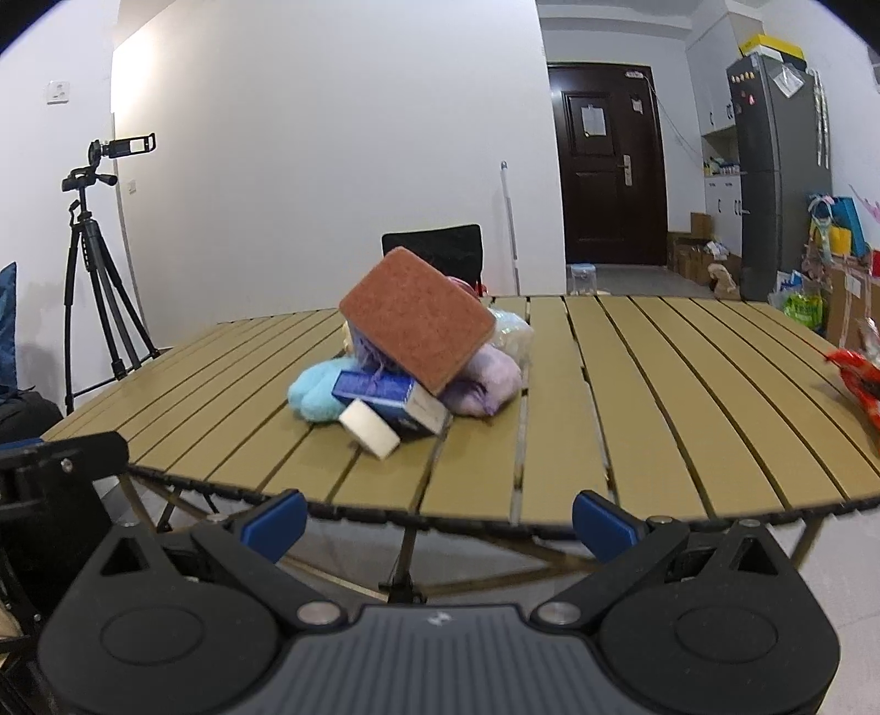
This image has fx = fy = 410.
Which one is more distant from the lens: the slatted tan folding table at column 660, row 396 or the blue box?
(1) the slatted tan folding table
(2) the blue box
(1)

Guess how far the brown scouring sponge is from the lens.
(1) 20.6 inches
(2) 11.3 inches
(2)

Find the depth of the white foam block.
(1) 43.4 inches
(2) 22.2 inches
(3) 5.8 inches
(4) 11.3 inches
(4)

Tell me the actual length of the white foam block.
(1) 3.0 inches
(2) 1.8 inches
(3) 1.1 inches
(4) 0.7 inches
(2)

